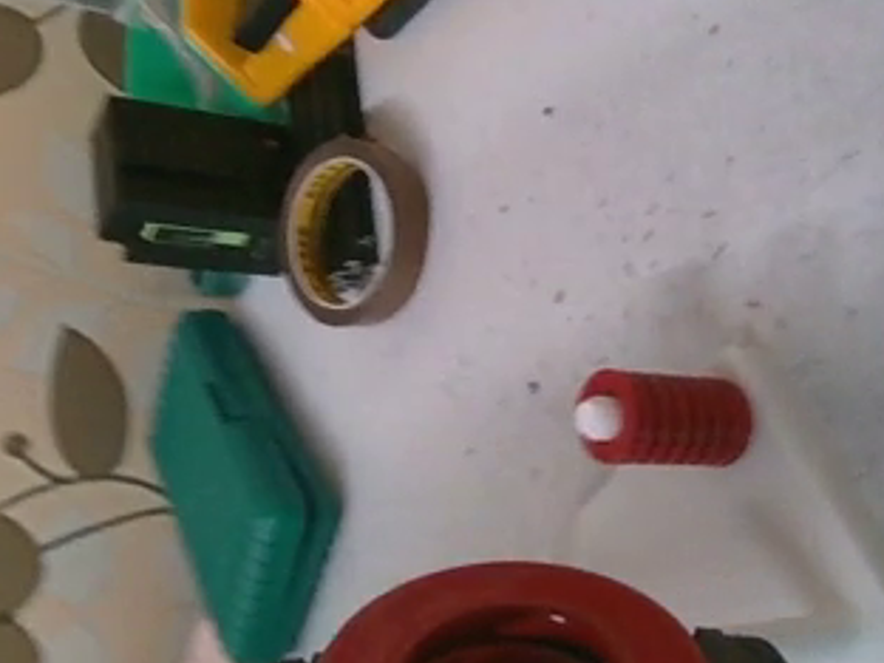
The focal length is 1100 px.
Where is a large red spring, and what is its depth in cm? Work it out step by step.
Position in the image: (638, 420)
Endpoints: (663, 461), (665, 374)
Size in the image = sqrt((665 - 663)^2 + (461 - 374)^2) = 87 px
True size ≈ 2.7 cm
Depth = focal length * true size / size in the image = 1100 * 2.7 / 87 = 34.1 cm
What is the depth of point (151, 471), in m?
0.795
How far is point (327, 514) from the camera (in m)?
0.616
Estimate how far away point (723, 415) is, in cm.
35.3
